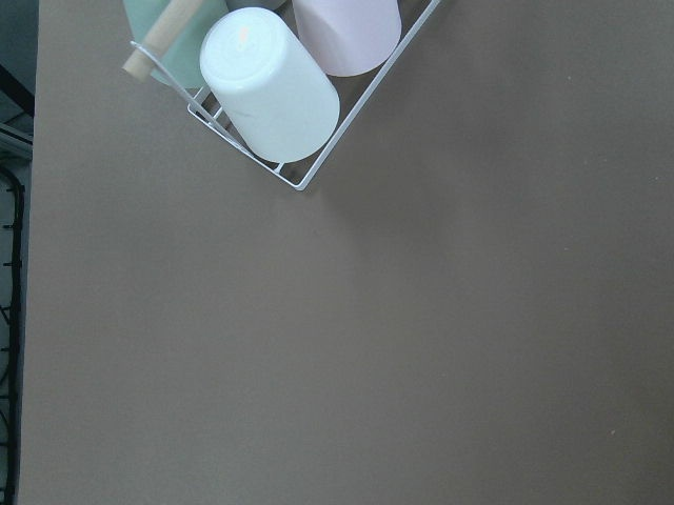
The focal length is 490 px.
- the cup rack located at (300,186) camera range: 43.3 cm
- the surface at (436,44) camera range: 43.2 cm
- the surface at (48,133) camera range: 48.4 cm
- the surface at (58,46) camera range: 49.3 cm
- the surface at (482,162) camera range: 41.5 cm
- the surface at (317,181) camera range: 43.6 cm
